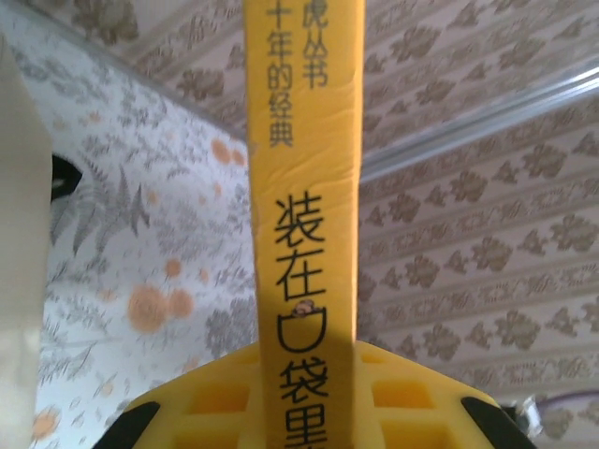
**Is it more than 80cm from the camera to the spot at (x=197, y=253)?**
No

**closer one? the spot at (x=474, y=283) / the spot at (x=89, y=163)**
The spot at (x=89, y=163)

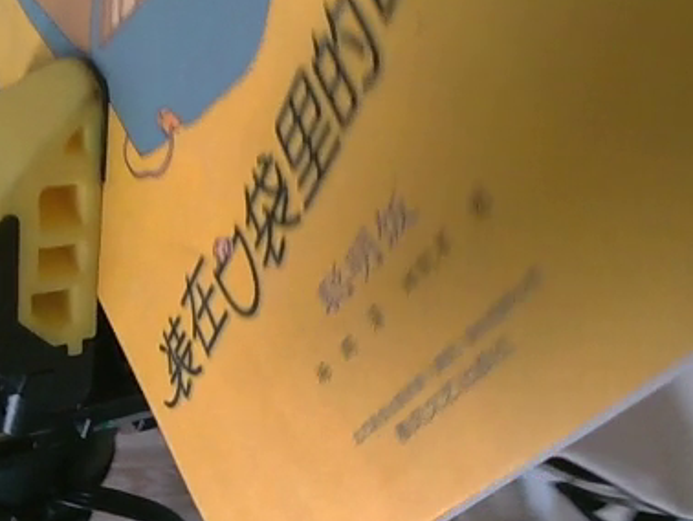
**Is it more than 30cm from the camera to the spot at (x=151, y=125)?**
No

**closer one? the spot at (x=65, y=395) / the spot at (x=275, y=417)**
The spot at (x=275, y=417)

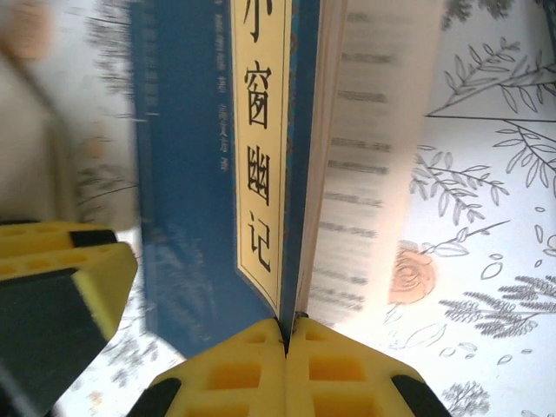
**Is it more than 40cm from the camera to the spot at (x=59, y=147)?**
No

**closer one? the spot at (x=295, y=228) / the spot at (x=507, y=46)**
The spot at (x=295, y=228)

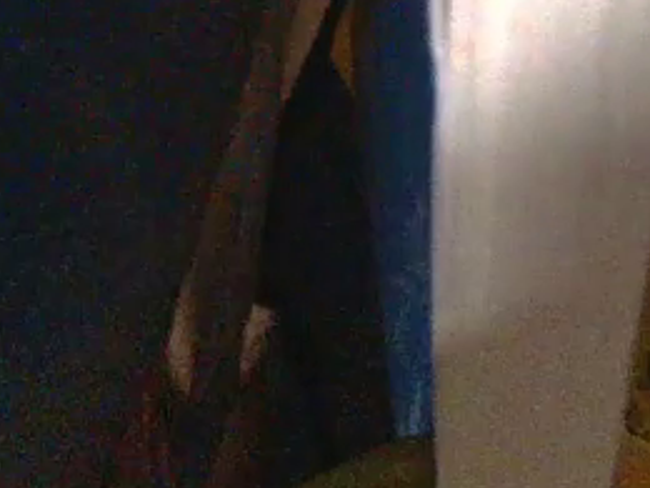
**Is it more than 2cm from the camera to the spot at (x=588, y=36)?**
Yes

